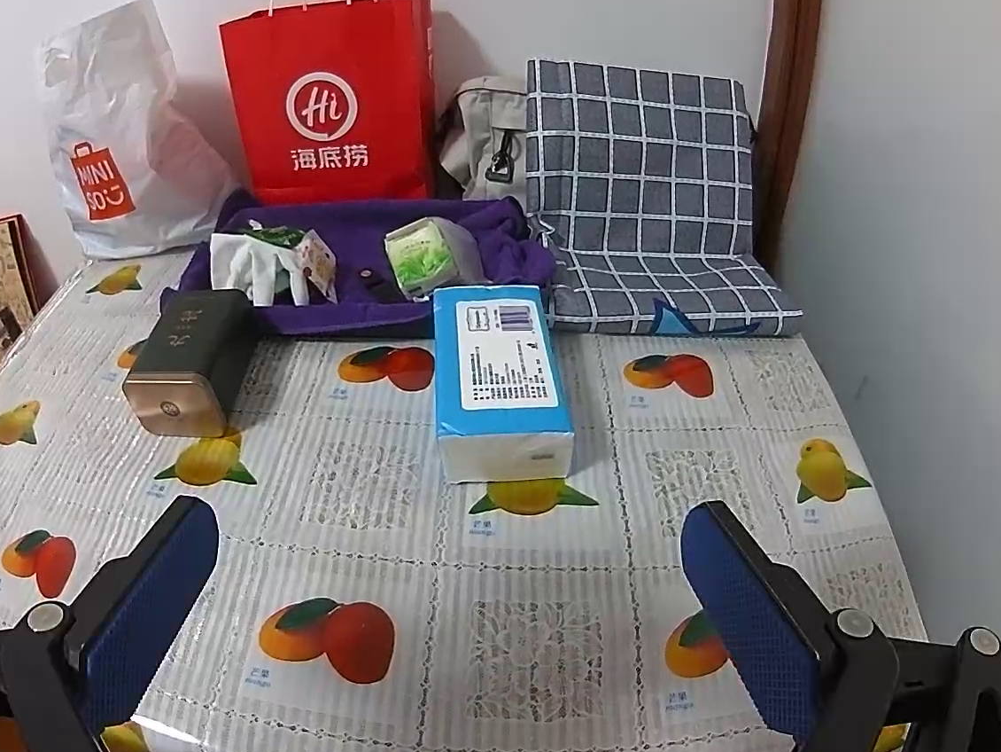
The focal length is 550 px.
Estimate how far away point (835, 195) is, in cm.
55.9
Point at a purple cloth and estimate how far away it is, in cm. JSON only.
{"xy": [353, 228], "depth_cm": 63.9}
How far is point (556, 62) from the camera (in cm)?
52.0
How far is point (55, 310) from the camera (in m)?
0.561
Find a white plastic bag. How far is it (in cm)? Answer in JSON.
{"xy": [141, 184], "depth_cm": 54.5}
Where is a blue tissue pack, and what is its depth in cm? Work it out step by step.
Pixel: (500, 404)
Edges: (434, 386), (560, 379)
Size in pixels = sqrt((560 - 434)^2 + (386 - 379)^2) = 126 px
True size ≈ 8.7 cm
Depth = focal length * true size / size in pixels = 550 * 8.7 / 126 = 38.0 cm
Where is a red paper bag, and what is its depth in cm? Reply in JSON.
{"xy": [333, 83], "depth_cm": 55.7}
